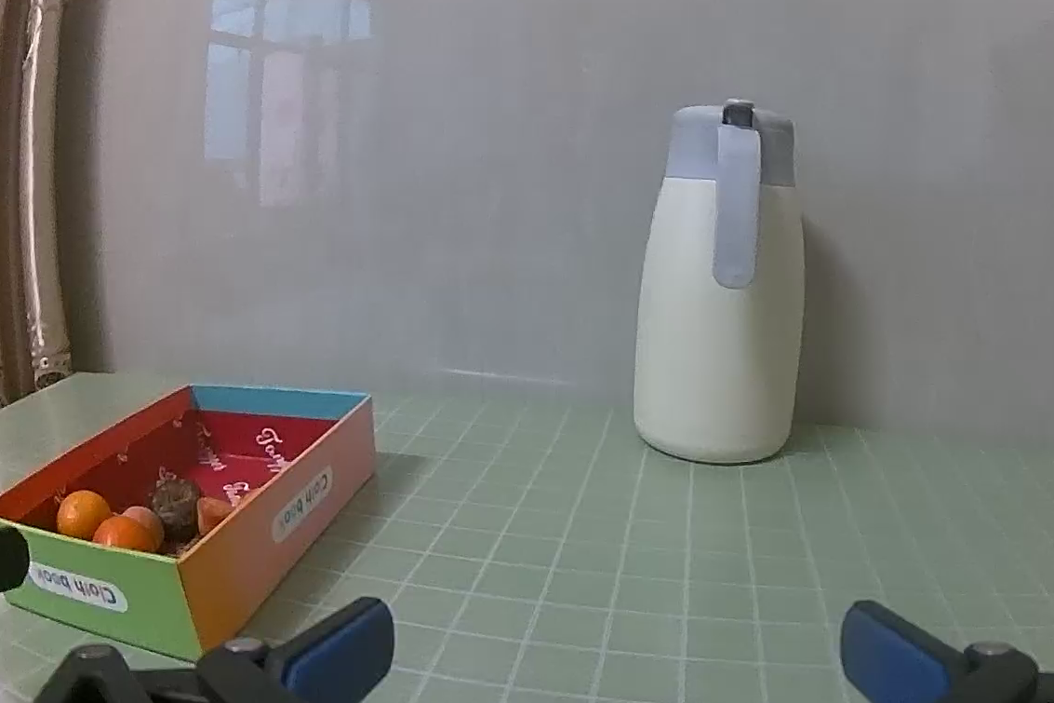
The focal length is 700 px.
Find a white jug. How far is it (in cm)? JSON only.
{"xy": [721, 277], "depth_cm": 43.4}
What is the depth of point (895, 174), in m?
0.56
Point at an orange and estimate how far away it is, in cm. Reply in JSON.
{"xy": [86, 508], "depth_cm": 32.2}
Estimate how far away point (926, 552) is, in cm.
41.2
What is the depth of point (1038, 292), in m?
0.57
